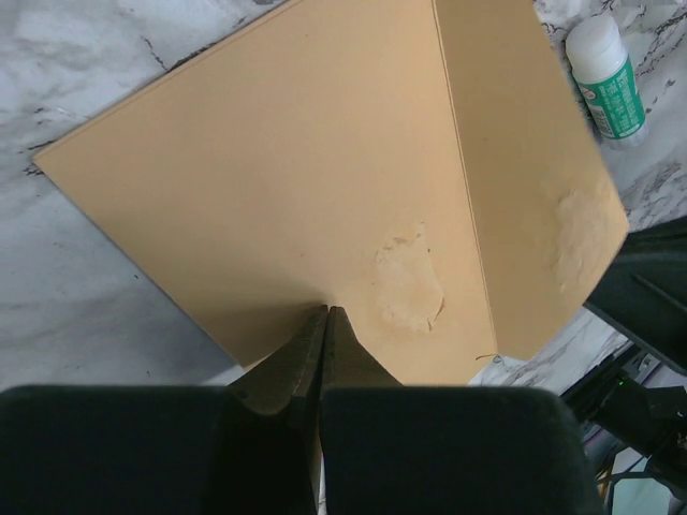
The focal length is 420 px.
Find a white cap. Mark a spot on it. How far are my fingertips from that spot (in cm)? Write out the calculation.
Where the fingertips would meet: at (328, 316), depth ≈ 14.9 cm
White cap: at (595, 48), depth ≈ 15.7 cm
Ahead = object depth - fingertip depth = 15.7 - 14.9 = 0.8 cm
Right of the fingertips ≈ 10.0 cm
Down from the fingertips ≈ -10.0 cm
Distance = sqrt(ahead^2 + right^2 + down^2) = sqrt(0.8^2 + 10.0^2 + (-10.0)^2) = 14.2 cm
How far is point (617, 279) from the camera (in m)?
0.180
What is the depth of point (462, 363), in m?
0.231
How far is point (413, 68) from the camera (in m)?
0.128
